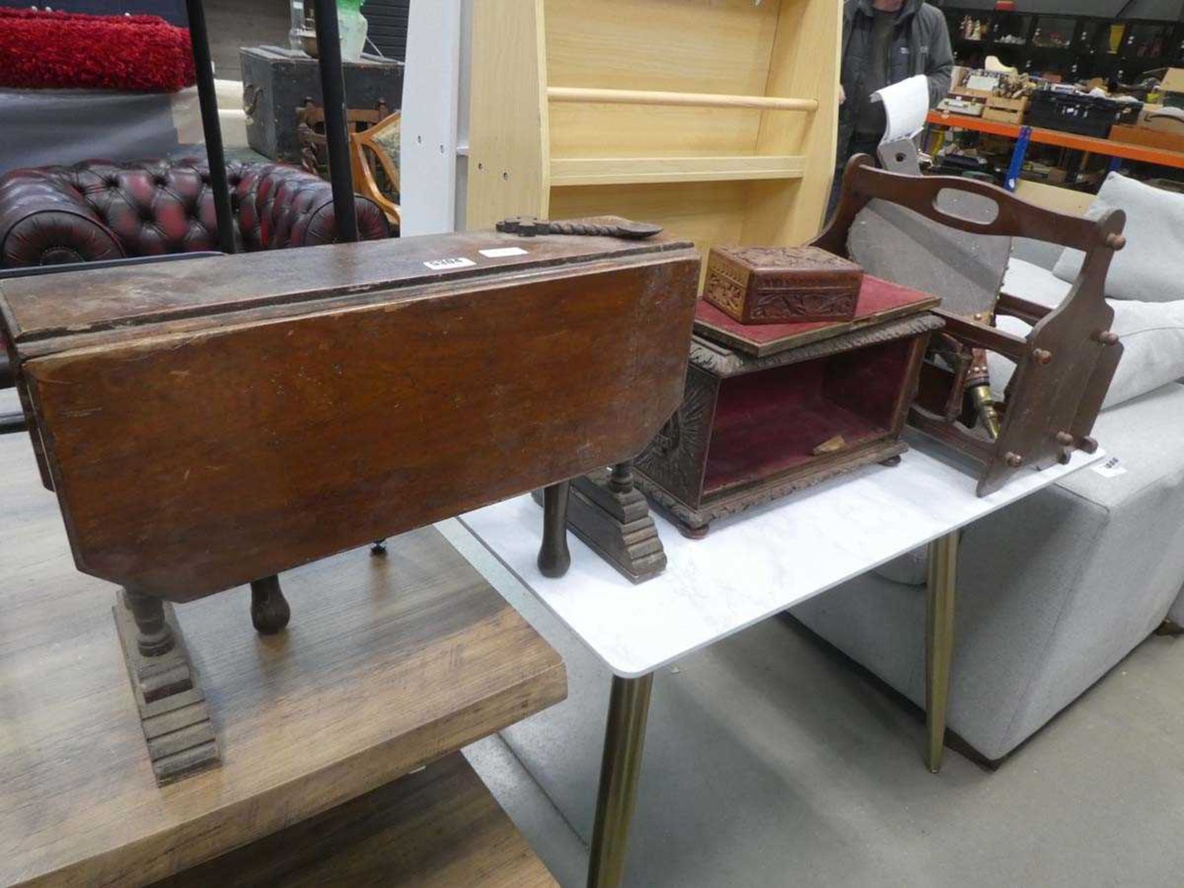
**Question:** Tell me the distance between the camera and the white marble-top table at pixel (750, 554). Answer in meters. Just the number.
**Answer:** 1.51

